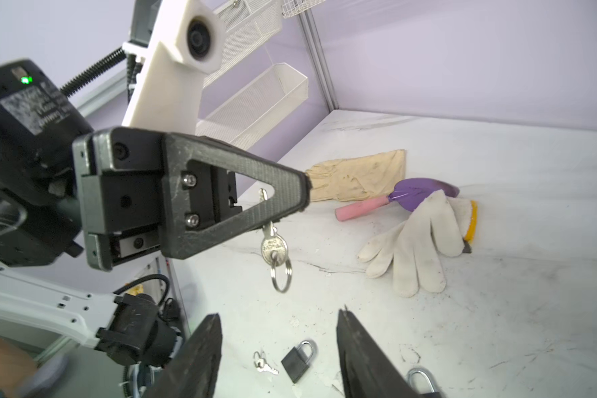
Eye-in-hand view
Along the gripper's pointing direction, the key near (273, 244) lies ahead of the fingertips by 3.5 cm.
